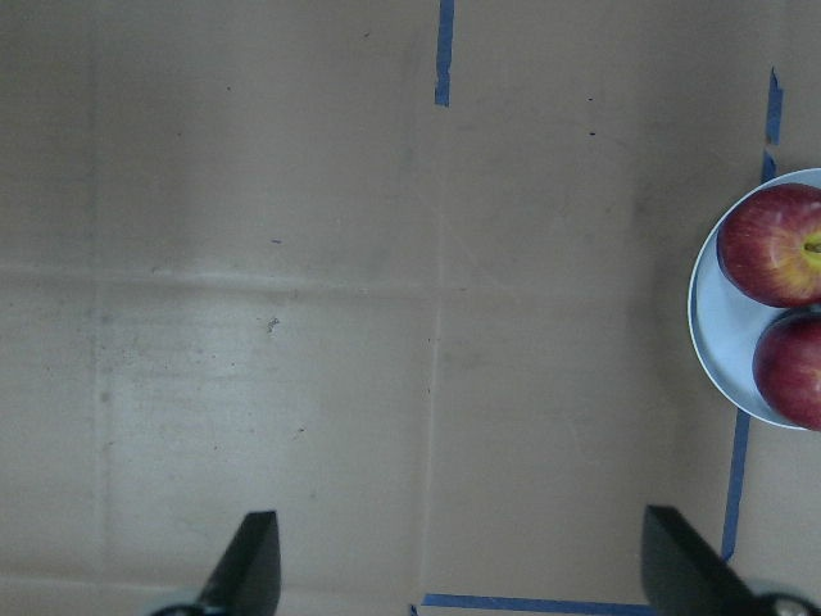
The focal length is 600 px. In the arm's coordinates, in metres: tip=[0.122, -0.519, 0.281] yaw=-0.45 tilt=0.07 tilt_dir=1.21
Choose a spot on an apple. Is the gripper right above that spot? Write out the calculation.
Apple: at (767, 243)
Going straight down, the gripper lands at: (435, 376)
Error right in the image ≈ 0.200 m
Error up in the image ≈ 0.088 m
Image right, in the arm's axes = (cos(yaw), sin(yaw)) = (cos(-0.45), sin(-0.45)) = (0.900, -0.435)
Image up, in the arm's axes = (-sin(yaw), cos(yaw)) = (0.435, 0.900)
Move = error right × image right + error up × image up = 0.200 × (0.900, -0.435) + 0.088 × (0.435, 0.900) = (0.218, -0.008) m
Goal = tip + move = (0.122, -0.519) + (0.218, -0.008) = (0.340, -0.527) m
Distance to move = √(0.218² + (-0.008)²) = 0.218 m
Lined up (within 0.02 m)? 0.218 ≥ 0.02, so no
